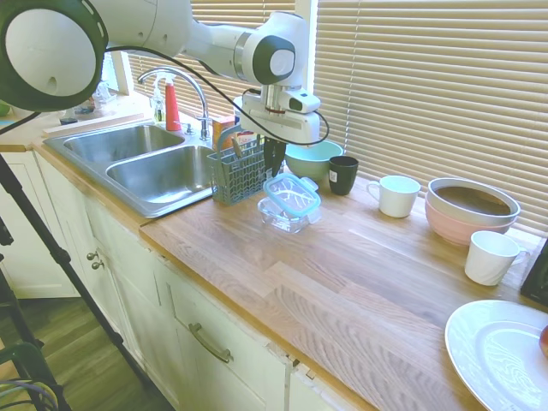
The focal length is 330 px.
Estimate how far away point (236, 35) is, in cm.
59.4
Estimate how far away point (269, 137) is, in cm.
77.4
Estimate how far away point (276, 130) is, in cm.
74.7
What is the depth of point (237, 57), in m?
0.593
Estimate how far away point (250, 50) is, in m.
0.574
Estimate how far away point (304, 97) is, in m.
0.687
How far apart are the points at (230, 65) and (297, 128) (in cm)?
18.9
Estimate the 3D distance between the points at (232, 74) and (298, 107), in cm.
14.5
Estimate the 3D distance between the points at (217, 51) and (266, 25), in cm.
10.2
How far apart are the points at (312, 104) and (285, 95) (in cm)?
5.7
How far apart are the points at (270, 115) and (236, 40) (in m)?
0.187
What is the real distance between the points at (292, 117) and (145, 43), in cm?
36.1
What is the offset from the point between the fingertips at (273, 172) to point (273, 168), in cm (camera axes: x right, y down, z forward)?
0.0, -0.8, -2.0
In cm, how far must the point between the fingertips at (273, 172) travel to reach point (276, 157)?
5.1
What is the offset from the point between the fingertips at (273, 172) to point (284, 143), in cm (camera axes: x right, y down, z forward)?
2.6, -6.0, -6.1
